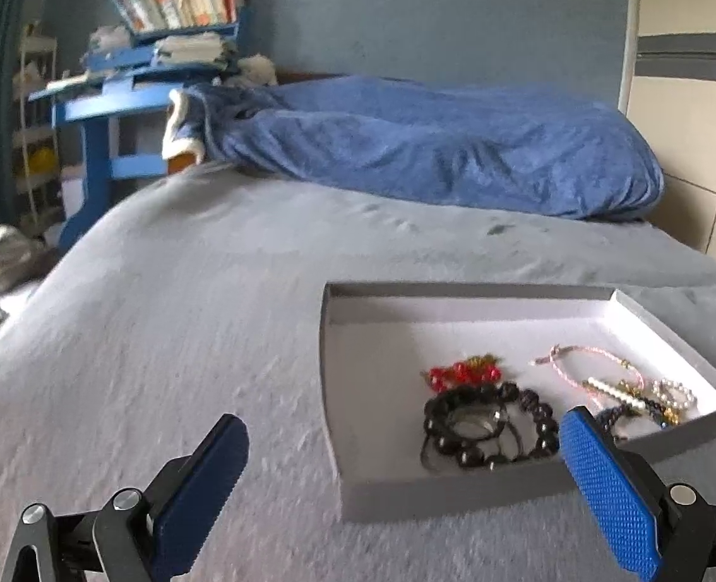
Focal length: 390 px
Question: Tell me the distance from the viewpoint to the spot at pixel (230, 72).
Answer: 53.2 inches

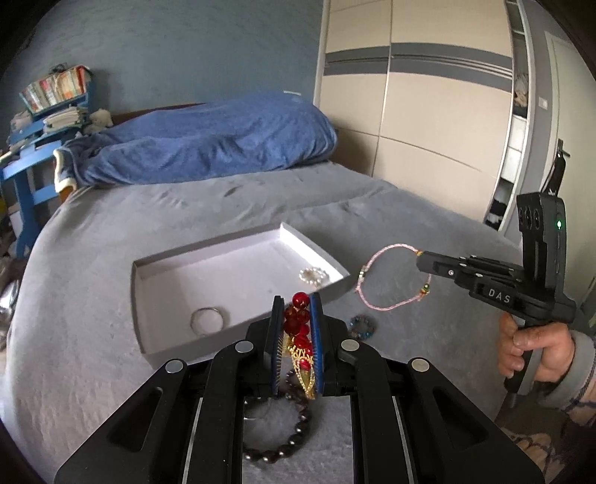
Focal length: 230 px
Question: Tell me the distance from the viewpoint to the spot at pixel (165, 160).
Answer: 31.8 inches

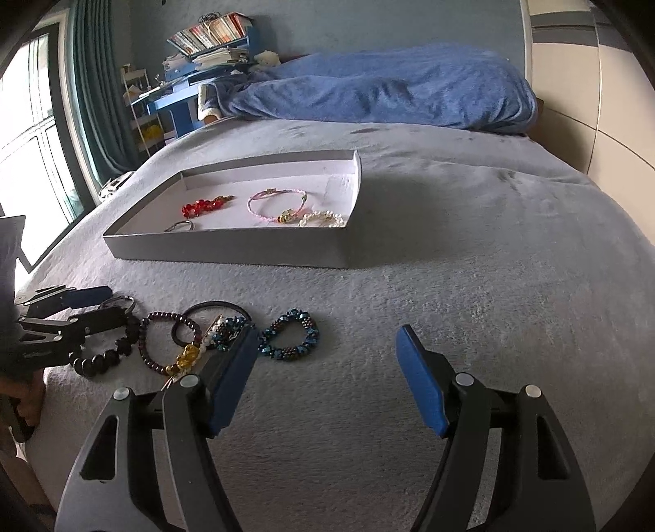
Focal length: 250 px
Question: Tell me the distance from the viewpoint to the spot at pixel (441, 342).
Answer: 5.4 inches

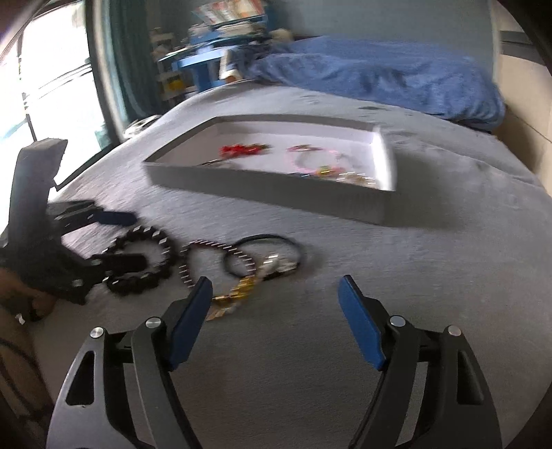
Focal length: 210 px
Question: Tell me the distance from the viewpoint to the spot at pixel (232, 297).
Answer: 5.1 inches

